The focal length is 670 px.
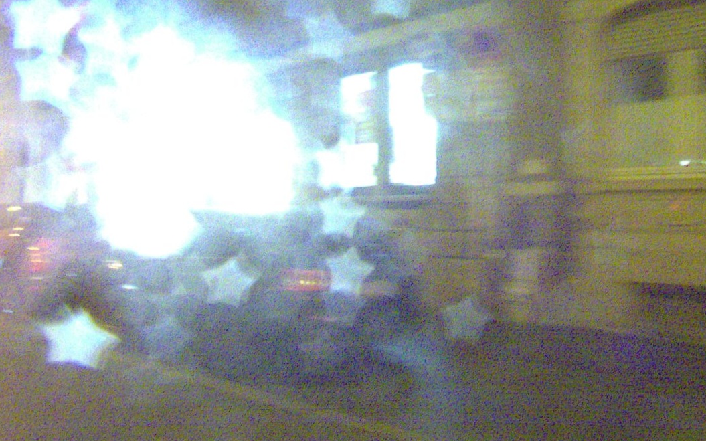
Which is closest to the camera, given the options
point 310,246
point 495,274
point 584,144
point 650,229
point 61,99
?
point 310,246

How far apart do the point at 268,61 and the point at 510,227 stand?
18.0 feet

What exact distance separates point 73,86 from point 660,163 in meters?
13.9

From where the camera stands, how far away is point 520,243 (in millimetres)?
8318

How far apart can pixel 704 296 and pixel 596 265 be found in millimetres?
1140

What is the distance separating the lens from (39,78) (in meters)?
18.2

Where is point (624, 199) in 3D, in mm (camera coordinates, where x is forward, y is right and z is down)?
(7378, 3048, -237)

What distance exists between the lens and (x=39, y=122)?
59.4 feet

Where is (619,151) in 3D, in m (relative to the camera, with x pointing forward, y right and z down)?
(7.72, 3.14, -0.79)

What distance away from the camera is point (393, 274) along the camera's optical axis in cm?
616

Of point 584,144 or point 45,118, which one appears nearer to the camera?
point 584,144

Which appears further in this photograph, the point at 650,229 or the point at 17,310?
the point at 17,310

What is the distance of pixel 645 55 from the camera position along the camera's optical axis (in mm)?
7436

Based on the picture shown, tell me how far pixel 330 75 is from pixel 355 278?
17.6ft

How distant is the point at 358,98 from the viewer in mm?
10453

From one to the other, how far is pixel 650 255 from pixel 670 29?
2427 mm

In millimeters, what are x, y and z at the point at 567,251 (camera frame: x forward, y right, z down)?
(7795, 2535, 354)

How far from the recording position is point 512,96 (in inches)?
255

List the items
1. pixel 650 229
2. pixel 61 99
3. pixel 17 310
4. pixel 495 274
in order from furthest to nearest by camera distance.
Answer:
1. pixel 61 99
2. pixel 17 310
3. pixel 495 274
4. pixel 650 229

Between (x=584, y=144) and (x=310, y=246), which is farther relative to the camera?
(x=584, y=144)

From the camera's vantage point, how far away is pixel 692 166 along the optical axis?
23.3ft

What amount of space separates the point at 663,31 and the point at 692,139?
1.25 meters

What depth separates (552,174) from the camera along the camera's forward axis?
797 cm
